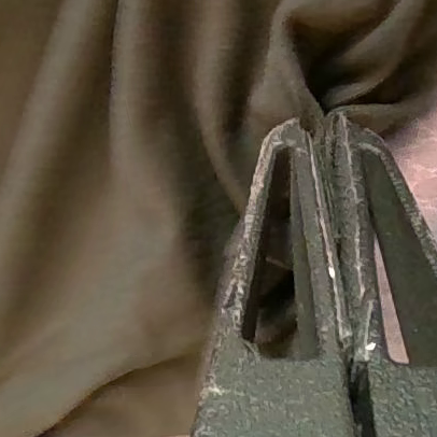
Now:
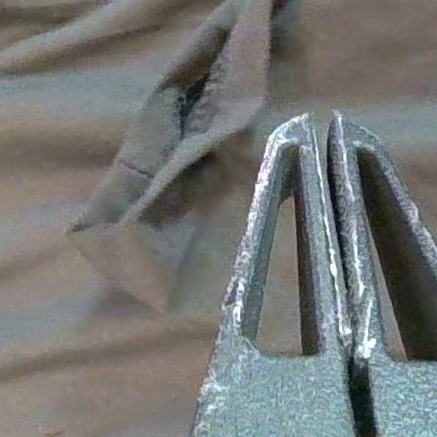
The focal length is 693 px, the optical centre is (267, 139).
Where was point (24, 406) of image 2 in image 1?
out of view
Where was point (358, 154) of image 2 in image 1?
on the gripper
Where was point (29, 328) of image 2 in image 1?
out of view
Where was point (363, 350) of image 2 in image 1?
on the gripper
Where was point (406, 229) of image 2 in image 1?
on the gripper
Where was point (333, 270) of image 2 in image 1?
on the gripper
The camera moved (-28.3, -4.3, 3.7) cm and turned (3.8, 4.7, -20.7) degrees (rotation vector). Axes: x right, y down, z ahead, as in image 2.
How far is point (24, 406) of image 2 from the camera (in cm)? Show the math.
In image 1: out of view, so can't triangulate
Depth by eye ~ 21.9 cm
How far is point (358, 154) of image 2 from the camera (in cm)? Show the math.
In image 1: it moves with the camera, so can't triangulate
Depth by eye ~ 11.3 cm
